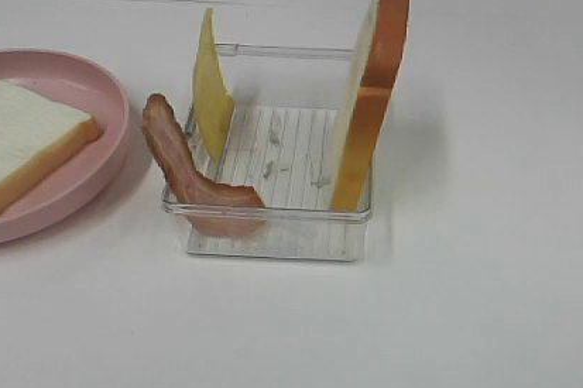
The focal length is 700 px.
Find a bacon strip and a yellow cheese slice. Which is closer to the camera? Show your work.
Bacon strip: at (165, 138), depth ≈ 43.9 cm
Yellow cheese slice: at (212, 100), depth ≈ 53.1 cm
Comparison: 43.9 < 53.1
Closer to the camera: bacon strip
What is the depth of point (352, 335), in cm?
43.7
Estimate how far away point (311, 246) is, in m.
0.466
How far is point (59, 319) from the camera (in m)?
0.442
